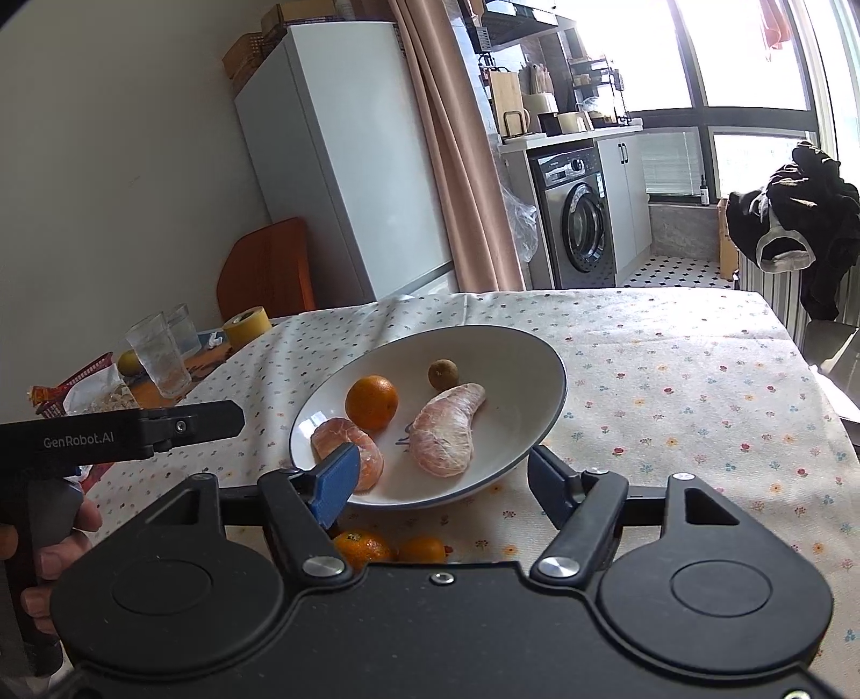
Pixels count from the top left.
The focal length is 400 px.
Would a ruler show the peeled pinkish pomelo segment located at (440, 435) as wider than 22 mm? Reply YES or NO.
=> YES
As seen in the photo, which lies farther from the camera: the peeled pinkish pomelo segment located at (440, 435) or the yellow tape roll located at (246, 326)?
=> yellow tape roll
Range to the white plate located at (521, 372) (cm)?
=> 31.1
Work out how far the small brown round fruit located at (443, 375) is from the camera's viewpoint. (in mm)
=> 333
